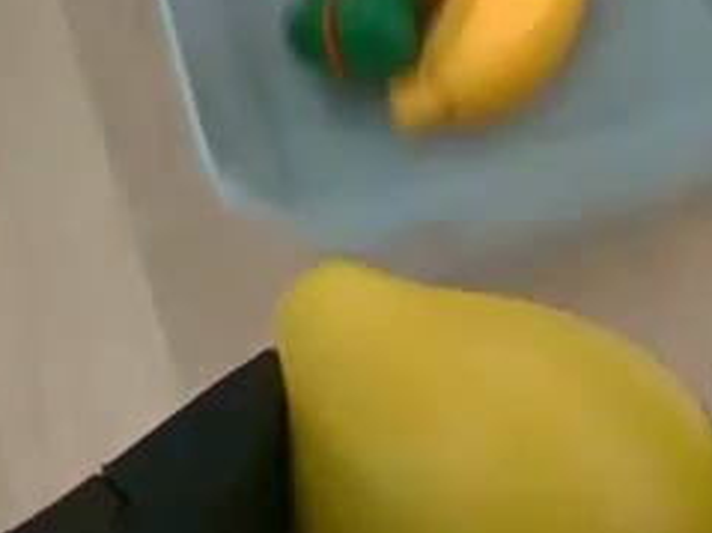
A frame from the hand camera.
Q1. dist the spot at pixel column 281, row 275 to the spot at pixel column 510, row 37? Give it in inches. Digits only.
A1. 3.3

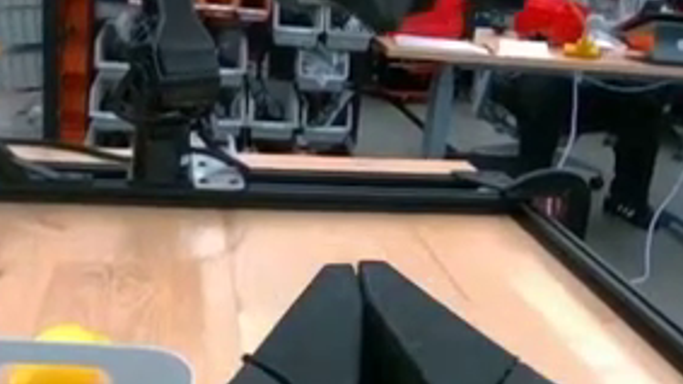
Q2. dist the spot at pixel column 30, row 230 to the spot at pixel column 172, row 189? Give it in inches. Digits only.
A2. 5.3

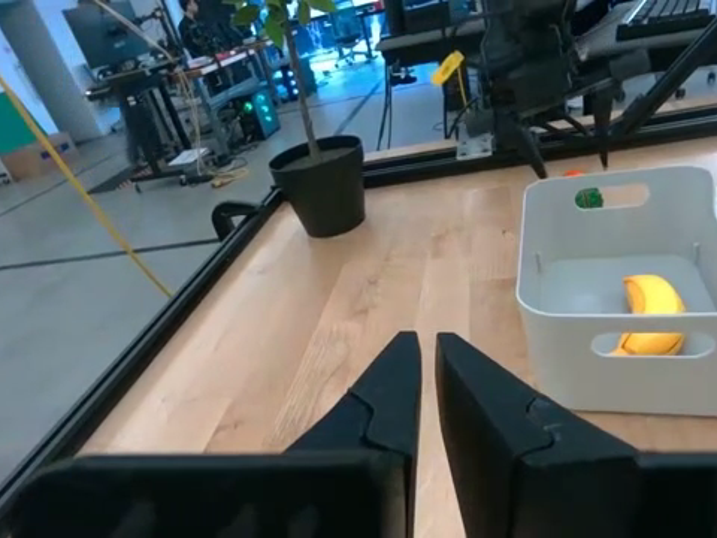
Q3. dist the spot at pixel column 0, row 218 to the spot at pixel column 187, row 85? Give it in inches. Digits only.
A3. 95.7

